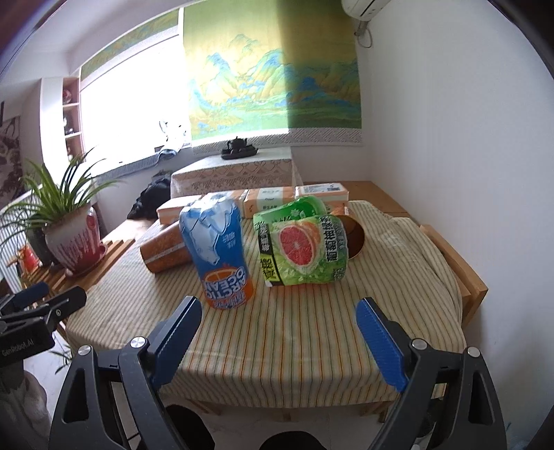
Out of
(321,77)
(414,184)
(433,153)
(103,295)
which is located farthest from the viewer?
(321,77)

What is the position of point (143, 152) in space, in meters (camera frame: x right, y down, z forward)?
(-1.422, -0.923, 1.800)

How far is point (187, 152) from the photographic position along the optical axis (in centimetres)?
169.1

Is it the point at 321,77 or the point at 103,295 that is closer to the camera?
the point at 103,295

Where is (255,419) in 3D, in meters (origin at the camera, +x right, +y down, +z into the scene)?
(-0.092, 0.724, 0.630)

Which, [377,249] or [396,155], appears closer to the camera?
[377,249]

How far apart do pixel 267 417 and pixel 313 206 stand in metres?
0.828

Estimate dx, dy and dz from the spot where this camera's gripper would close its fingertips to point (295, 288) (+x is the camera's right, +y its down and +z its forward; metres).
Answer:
(0.022, 0.026, 0.144)

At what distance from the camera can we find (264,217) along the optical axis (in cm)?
33.0

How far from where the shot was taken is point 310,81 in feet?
4.486

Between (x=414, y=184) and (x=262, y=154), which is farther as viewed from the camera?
(x=262, y=154)

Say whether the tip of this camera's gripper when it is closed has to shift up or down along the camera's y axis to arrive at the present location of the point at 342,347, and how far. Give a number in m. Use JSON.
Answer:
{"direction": "down", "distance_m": 0.072}

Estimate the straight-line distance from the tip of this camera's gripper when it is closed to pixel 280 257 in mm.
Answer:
106

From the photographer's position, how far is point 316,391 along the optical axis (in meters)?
0.170

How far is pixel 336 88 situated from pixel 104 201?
277.3 cm

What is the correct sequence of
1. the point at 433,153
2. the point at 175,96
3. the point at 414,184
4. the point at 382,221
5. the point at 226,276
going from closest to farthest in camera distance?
the point at 226,276
the point at 382,221
the point at 433,153
the point at 414,184
the point at 175,96

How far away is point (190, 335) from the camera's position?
3.49 inches

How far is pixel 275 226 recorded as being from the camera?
0.255m

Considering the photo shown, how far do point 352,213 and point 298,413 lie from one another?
0.798m

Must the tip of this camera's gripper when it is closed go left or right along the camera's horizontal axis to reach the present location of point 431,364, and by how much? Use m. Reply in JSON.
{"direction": "right", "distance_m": 0.052}

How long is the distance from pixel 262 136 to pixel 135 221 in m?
1.245

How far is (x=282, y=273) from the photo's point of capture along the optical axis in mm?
239

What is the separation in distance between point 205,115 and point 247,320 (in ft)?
6.046

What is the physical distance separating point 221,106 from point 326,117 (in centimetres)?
88.5

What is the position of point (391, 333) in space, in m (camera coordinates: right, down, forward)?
(0.046, 0.038, 0.072)

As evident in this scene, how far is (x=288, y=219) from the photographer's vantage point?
0.343 m

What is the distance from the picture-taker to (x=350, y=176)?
5.849 feet
